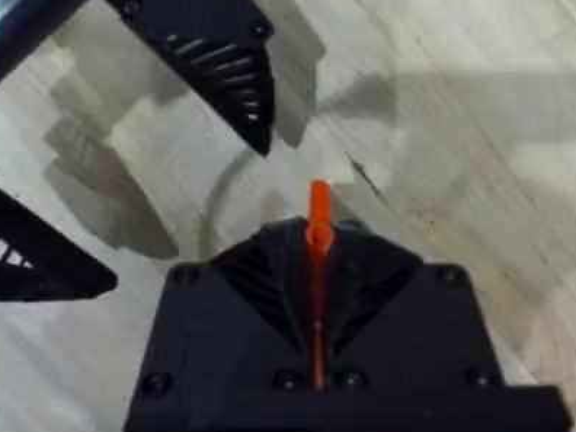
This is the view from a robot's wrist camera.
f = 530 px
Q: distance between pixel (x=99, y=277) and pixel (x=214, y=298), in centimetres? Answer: 12.6 cm
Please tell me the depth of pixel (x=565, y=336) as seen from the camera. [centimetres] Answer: 30.4 cm
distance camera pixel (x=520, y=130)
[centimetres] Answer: 28.5 cm
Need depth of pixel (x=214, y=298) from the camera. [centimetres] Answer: 15.5 cm
